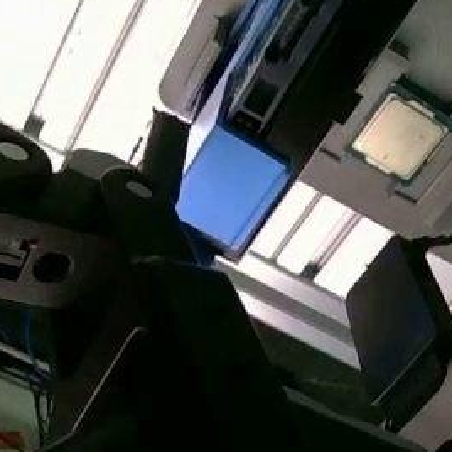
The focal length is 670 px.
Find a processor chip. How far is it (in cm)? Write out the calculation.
Pixel: (403, 132)
Opposite edges: (379, 168), (422, 106)
Size in pixels = sqrt((422 - 379)^2 + (168 - 106)^2) = 75 px
Real size ≈ 3.3 cm
Depth = focal length * real size / size in pixels = 670 * 3.3 / 75 = 29.5 cm
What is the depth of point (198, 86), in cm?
29.2
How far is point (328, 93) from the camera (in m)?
0.150
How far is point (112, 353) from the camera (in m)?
0.094
